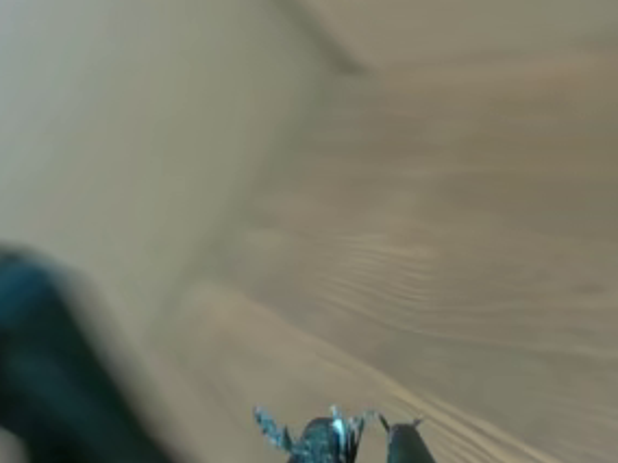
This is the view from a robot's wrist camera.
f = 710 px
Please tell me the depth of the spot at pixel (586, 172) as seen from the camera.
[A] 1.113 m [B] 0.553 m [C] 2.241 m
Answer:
[B]
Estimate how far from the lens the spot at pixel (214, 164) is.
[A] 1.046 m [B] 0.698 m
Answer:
[A]
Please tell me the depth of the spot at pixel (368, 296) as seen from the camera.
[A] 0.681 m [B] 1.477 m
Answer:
[A]
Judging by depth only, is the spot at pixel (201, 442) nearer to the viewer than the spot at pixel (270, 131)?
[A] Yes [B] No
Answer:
[A]
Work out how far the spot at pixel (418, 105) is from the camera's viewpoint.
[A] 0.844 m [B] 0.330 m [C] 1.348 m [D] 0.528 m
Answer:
[A]
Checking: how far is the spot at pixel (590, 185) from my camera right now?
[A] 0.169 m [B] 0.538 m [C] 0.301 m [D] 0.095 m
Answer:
[B]
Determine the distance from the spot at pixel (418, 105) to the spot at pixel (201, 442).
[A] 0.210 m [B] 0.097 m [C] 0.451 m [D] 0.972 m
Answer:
[C]
